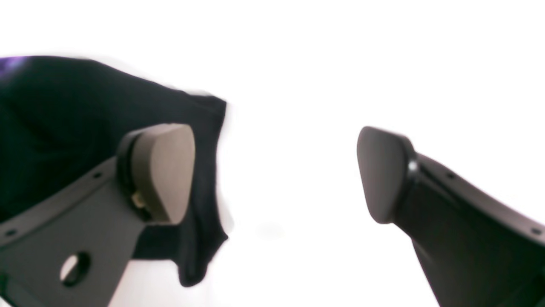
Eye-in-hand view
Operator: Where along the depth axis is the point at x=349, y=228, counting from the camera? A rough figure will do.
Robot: The point at x=349, y=228 is at a depth of 23 cm.
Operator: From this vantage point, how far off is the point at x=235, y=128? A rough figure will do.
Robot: From where the picture was taken, the point at x=235, y=128 is about 23 cm away.
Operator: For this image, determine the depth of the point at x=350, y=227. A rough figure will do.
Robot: Along the camera's viewing axis, the point at x=350, y=227 is 23 cm out.
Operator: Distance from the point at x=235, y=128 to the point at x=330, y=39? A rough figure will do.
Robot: The straight-line distance between the point at x=330, y=39 and the point at x=235, y=128 is 13 cm.
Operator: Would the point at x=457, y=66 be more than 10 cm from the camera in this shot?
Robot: yep
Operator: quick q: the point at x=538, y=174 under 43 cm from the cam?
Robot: yep
